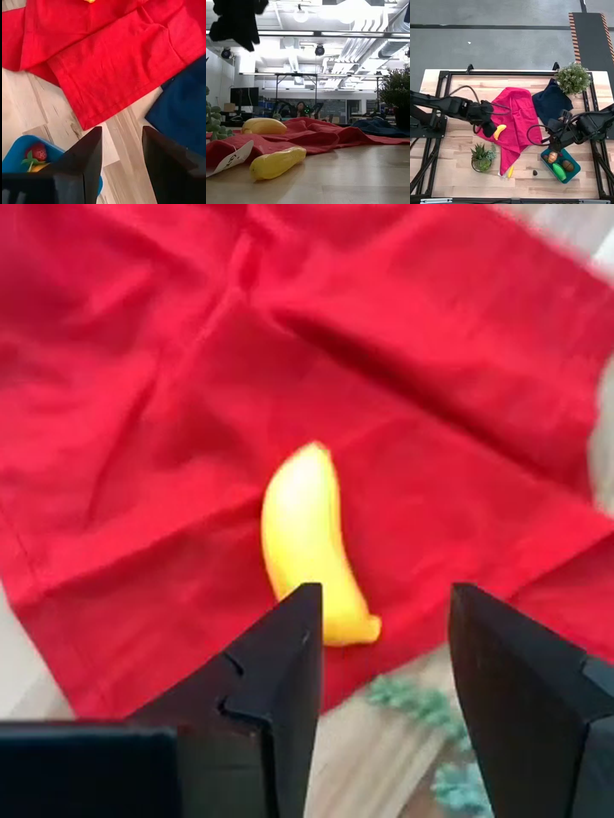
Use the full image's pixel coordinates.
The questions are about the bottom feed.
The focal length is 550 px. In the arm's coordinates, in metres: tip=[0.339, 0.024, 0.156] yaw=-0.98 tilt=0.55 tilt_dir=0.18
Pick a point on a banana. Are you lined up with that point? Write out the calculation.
Banana: at (312, 537)
Where the gripper would land: (287, 605)
Gap right in the image ~ 0.008 m
Gap up in the image ~ 0.030 m
Image right, in the arm's axes = (cos(yaw), sin(yaw)) = (cos(-0.98), sin(-0.98)) = (0.557, -0.830)
Image up, in the arm's axes = (-sin(yaw), cos(yaw)) = (0.830, 0.557)
Move = gap right * image right + gap up * image up = 0.008 * (0.557, -0.830) + 0.030 * (0.830, 0.557) = (0.029, 0.010) m
Goal = tip + move = (0.339, 0.024) + (0.029, 0.010) = (0.368, 0.034) m
Length of the move = sqrt(0.029**2 + 0.010**2) = 0.031 m
Lined up (within 0.02 m)? 0.031 >= 0.02, so no
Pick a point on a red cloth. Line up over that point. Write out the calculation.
Red cloth: at (222, 394)
Where the gripper would land: (287, 605)
Gap right in the image ~ -0.034 m
Gap up in the image ~ 0.101 m
Image right, in the arm's axes = (cos(yaw), sin(yaw)) = (cos(-0.98), sin(-0.98)) = (0.557, -0.830)
Image up, in the arm's axes = (-sin(yaw), cos(yaw)) = (0.830, 0.557)
Move = gap right * image right + gap up * image up = -0.034 * (0.557, -0.830) + 0.101 * (0.830, 0.557) = (0.065, 0.084) m
Goal = tip + move = (0.339, 0.024) + (0.065, 0.084) = (0.404, 0.108) m
Length of the move = sqrt(0.065**2 + 0.084**2) = 0.106 m
Lined up before moving (within 0.02 m)? 0.106 >= 0.02, so no
